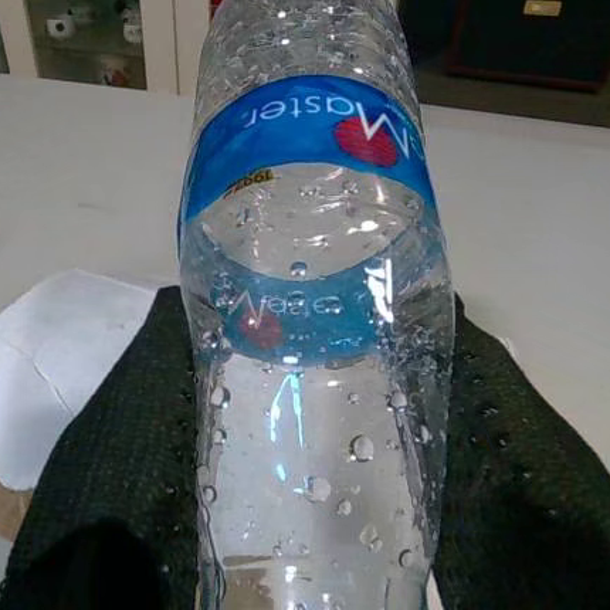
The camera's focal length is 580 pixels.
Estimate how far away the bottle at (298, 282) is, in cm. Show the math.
Physical span: about 3.7 cm
Edge pixels: (181, 288), (450, 275)
Apparent span = sqrt((450 - 181)^2 + (288 - 275)^2) = 269 px
Distance from the camera = focal length * physical span / apparent span = 580 * 3.7 / 269 = 8.0 cm
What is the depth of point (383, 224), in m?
0.08
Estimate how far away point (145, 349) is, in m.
0.07
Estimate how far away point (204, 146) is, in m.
0.09
